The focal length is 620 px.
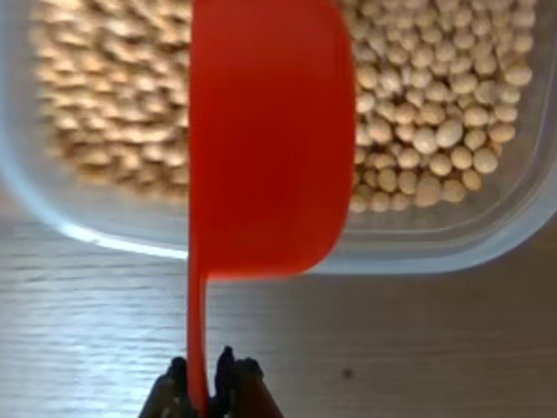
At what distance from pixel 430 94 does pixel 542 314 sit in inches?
4.89

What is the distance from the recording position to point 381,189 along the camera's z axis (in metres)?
0.189

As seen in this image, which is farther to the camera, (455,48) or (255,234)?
(455,48)

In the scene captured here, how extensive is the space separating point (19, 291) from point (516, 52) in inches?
7.85

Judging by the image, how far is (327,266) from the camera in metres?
0.179

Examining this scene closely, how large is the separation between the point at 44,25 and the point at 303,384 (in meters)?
0.177

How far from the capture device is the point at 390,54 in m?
0.177

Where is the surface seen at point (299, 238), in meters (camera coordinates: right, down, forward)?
(0.003, 0.004, 0.095)

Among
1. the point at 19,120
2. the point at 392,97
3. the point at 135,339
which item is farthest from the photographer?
the point at 135,339

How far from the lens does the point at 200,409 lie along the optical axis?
0.084 meters

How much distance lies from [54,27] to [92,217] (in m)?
0.054

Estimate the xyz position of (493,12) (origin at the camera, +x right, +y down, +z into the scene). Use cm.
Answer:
(5.6, -5.3, 17.3)

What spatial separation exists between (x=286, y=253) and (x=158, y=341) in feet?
0.576

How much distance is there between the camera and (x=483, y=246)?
0.175m

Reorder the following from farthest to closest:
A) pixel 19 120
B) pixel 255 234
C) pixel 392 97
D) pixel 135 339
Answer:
pixel 135 339 > pixel 392 97 > pixel 19 120 > pixel 255 234

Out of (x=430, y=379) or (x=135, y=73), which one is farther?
(x=430, y=379)

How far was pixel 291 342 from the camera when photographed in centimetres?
25.9

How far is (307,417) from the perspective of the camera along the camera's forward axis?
269 millimetres

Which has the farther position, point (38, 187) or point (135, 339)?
point (135, 339)

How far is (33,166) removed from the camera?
0.537 ft

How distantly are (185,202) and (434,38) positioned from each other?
8.3 cm

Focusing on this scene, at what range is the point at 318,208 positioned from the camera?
0.095 meters

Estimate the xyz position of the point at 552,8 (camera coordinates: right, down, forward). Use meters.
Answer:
(0.069, -0.052, 0.168)
